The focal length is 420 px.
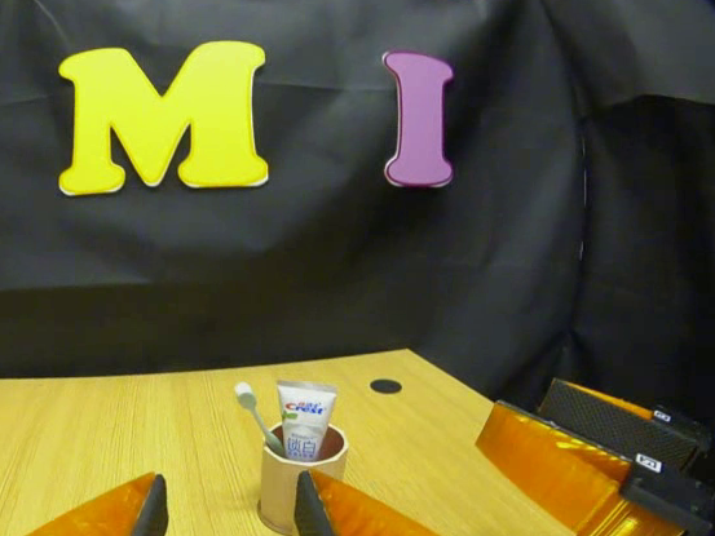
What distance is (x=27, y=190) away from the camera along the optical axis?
1.417 ft

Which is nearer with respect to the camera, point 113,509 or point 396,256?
point 113,509

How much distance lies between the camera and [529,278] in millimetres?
622

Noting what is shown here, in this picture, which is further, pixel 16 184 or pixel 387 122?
pixel 387 122

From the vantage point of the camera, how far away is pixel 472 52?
576mm

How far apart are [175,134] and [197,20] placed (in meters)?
0.21

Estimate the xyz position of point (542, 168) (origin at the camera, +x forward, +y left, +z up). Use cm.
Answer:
(56.5, -28.7, 17.1)

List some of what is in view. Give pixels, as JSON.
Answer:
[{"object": "cup", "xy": [282, 491]}]

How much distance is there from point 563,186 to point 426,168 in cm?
21.0

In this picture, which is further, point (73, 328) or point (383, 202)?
point (383, 202)

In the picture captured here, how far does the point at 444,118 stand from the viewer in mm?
600

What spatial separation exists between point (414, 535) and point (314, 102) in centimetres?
61.0

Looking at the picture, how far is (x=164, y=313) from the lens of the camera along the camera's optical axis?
0.54m

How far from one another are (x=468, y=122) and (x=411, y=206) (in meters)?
0.18

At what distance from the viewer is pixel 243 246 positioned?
573mm

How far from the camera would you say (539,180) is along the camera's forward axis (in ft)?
1.87

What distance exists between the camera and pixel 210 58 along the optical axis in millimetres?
505

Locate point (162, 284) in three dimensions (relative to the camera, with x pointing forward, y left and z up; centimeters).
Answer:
(53.2, 27.2, -2.4)
